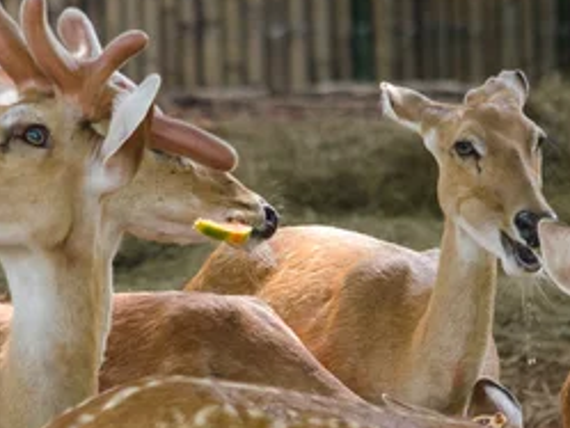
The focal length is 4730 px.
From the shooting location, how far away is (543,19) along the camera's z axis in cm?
2978

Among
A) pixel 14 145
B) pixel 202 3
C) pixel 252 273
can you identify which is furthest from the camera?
pixel 202 3

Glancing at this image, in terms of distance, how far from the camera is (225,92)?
2823 centimetres

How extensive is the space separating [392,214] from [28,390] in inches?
412

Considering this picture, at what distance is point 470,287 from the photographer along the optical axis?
1403 centimetres

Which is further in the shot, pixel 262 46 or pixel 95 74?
pixel 262 46

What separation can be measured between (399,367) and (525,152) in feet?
4.15

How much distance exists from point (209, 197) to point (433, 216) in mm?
9209

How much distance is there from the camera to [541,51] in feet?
98.0

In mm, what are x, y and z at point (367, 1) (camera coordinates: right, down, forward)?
(513, -1324, 29433)

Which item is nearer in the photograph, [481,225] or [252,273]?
[481,225]

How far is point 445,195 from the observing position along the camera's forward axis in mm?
13894

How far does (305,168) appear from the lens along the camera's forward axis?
72.7 feet

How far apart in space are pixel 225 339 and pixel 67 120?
6.65 ft

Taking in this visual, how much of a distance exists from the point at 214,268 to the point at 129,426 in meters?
6.74

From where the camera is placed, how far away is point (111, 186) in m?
11.6

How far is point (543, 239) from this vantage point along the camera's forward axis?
1093cm

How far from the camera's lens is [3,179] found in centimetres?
1135

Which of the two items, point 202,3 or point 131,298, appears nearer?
point 131,298

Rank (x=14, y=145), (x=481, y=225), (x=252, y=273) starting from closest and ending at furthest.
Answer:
1. (x=14, y=145)
2. (x=481, y=225)
3. (x=252, y=273)

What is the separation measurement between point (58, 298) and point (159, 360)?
199 cm

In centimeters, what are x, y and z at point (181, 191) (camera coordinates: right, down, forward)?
(-27, -6, 1256)

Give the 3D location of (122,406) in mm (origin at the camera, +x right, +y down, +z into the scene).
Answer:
(-350, 413, 10158)
